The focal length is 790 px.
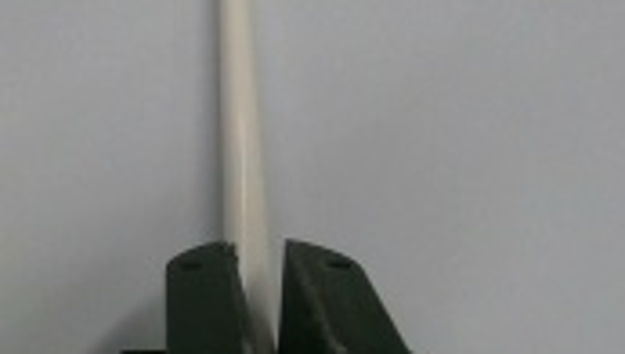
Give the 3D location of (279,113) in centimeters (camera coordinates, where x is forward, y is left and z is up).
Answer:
(14.5, 0.6, 1.1)

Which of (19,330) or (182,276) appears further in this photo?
(19,330)

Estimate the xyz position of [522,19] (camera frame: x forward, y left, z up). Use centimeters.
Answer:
(16.8, -4.1, 3.1)

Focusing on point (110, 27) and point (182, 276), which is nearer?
point (182, 276)

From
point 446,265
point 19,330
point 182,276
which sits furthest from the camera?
point 446,265

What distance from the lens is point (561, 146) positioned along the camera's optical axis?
0.152 m

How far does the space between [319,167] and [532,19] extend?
59 mm

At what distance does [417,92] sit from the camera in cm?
15.3

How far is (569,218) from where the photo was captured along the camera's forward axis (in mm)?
143

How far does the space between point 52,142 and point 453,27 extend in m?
0.082

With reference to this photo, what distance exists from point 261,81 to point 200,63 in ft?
0.040

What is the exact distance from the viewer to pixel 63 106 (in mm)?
137

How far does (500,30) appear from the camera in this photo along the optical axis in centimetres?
16.6

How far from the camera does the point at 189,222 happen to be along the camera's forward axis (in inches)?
5.07

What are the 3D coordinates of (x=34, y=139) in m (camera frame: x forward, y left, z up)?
(0.132, 0.049, 0.007)

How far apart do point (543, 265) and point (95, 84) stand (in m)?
0.084

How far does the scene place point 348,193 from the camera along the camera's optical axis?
0.138 m

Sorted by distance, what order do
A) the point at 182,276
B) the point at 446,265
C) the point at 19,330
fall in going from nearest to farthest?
1. the point at 182,276
2. the point at 19,330
3. the point at 446,265

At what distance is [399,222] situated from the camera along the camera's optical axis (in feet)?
0.447

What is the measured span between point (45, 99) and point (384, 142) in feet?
0.201

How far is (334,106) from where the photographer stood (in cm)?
14.8

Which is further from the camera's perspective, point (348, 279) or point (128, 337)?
point (128, 337)

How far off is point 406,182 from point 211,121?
0.118 ft
